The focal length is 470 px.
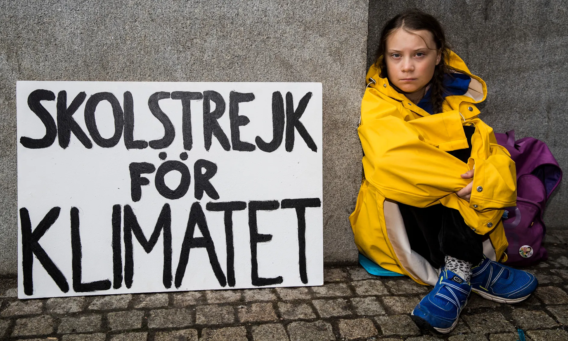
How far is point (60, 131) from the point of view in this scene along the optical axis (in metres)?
2.59

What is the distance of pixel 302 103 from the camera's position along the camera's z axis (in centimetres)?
277

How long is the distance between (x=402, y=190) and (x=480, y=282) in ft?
2.47

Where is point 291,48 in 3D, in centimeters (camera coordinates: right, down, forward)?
(5, -72, 278)

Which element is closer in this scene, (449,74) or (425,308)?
(425,308)

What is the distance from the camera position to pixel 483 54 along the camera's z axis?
3.65 metres

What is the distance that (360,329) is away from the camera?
2.31 m

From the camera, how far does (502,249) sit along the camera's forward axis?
9.21ft

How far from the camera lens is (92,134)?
261cm

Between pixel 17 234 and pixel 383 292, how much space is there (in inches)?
84.3

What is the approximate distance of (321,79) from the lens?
2838 mm

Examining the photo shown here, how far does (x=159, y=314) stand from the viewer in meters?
2.39

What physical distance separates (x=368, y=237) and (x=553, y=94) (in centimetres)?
213

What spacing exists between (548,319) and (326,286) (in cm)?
117

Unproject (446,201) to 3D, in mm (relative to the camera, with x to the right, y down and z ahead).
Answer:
(857, 163, 2490)

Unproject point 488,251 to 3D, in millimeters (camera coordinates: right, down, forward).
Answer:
(1208, 478, 2786)

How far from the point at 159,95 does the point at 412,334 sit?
1.84m

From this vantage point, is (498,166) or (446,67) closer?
(498,166)

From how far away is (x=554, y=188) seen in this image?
3392mm

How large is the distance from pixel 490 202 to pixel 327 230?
3.33ft
